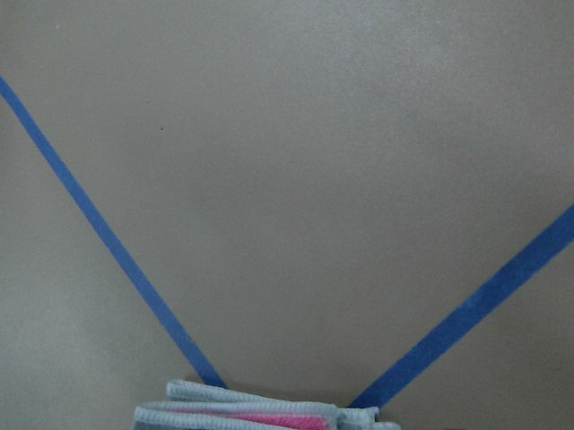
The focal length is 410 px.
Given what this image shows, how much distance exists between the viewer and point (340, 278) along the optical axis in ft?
0.659

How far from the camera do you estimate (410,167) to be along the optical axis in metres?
0.191

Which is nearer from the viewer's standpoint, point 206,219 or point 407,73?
point 407,73

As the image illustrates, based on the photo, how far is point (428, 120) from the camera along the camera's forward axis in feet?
0.621

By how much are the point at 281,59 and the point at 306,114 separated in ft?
0.114

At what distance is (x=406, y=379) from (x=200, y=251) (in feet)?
0.411

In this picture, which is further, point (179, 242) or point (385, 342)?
point (179, 242)

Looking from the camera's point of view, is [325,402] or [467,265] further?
[325,402]

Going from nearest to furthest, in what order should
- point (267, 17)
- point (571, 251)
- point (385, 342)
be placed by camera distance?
point (571, 251) → point (385, 342) → point (267, 17)

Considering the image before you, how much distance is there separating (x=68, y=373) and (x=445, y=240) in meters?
0.246

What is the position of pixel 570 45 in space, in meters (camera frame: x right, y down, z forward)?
(0.116, -0.069, 0.169)

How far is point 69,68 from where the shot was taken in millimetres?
286

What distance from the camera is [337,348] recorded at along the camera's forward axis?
19.9 cm

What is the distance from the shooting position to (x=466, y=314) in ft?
0.583

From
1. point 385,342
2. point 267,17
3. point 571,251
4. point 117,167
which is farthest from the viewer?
point 117,167

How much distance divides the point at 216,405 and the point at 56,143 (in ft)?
0.678

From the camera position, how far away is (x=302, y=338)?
0.677ft

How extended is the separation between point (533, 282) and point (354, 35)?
14.0 cm

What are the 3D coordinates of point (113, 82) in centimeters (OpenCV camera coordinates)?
(-11.3, -8.5, 26.9)

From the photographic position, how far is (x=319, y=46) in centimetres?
21.3

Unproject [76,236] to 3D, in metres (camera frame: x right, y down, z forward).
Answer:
(-0.139, 0.015, 0.273)

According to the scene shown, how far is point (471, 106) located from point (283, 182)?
9.5 cm

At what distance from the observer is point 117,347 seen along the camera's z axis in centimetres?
25.3
